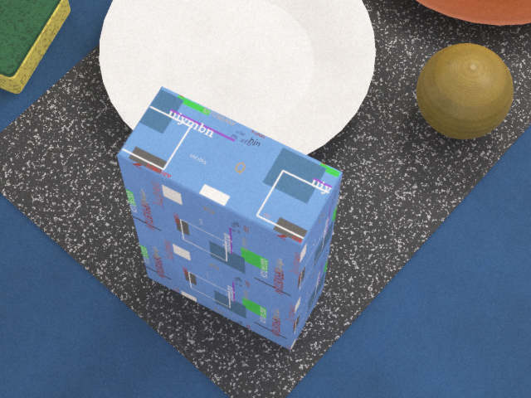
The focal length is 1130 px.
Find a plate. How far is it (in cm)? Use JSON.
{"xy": [244, 61], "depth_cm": 70.3}
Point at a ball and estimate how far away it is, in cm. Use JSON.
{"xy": [465, 91], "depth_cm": 64.0}
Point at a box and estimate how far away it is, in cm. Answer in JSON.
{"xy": [230, 215], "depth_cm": 49.6}
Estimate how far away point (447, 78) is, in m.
0.644
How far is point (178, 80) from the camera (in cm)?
69.8
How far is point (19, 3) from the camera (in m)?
0.693
